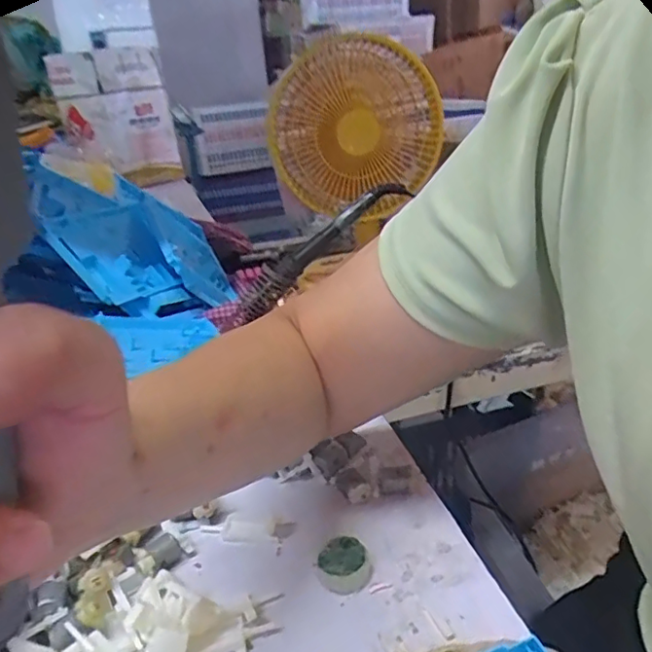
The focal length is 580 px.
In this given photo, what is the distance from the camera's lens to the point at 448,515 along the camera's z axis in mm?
408

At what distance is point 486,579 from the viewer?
0.35 m

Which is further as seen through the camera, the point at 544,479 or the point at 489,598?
the point at 544,479

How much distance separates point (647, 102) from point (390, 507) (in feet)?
1.00

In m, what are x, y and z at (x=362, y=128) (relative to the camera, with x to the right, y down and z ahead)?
(0.045, -0.243, 0.715)

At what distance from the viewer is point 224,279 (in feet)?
2.62

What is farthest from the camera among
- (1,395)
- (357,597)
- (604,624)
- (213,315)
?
(213,315)

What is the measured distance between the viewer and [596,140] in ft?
0.80

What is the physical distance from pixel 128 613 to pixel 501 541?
1.849ft

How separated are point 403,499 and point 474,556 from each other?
2.82 inches

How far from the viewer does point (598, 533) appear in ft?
3.23

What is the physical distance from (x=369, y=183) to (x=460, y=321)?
48.8 cm

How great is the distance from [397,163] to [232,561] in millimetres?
538

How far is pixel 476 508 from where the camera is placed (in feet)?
2.62

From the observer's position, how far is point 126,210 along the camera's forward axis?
0.75 meters

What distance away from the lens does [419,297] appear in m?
0.31

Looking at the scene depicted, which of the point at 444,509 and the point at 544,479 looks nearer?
the point at 444,509

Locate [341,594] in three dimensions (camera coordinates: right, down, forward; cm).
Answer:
(0.9, 16.6, 35.8)

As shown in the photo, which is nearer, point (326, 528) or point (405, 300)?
point (405, 300)

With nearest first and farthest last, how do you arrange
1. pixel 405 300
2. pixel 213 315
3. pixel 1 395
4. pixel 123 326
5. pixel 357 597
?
pixel 1 395 < pixel 405 300 < pixel 357 597 < pixel 123 326 < pixel 213 315

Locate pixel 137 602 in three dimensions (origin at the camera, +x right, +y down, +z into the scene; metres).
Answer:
(-0.107, 0.158, 0.331)

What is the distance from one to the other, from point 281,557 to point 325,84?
22.02 inches

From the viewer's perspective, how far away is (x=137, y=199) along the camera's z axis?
94.1cm
